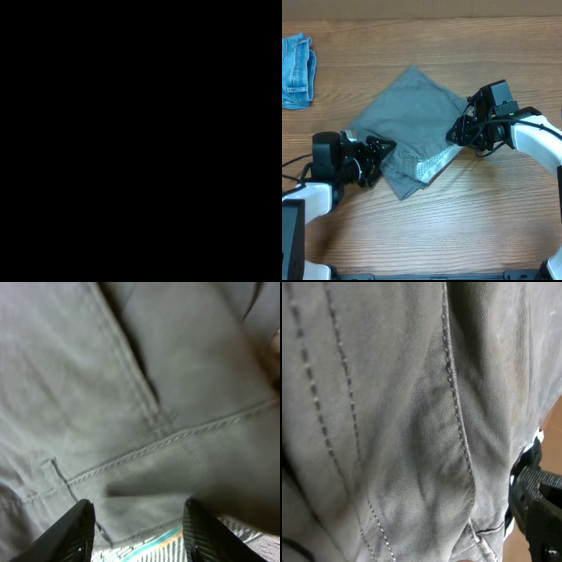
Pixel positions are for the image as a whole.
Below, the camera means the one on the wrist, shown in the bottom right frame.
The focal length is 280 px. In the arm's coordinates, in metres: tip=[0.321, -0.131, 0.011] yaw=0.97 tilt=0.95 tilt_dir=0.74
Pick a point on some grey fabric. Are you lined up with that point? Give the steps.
Grey fabric: pixel (387, 384)
Where the gripper would land if lowered vertically: (393, 490)
Error right in the picture ≈ 0.005 m (measured in the arm's xy plane; from this camera angle, the point appears left of the landing spot)
Error up in the picture ≈ 0.041 m
Picture right, in the arm's axes = (cos(yaw), sin(yaw)) = (cos(0.97), sin(0.97)) = (0.565, 0.825)
Picture up, in the arm's axes = (-sin(yaw), cos(yaw)) = (-0.825, 0.565)
Move = error right × picture right + error up × picture up = 0.005 × (0.565, 0.825) + 0.041 × (-0.825, 0.565) = (-0.031, 0.027) m
Goal = tip + move = (0.321, -0.131) + (-0.031, 0.027) = (0.290, -0.104) m
Length of the move = √((-0.031)² + 0.027²) = 0.041 m
Lined up (within 0.02 m)? 0.041 ≥ 0.02, so no
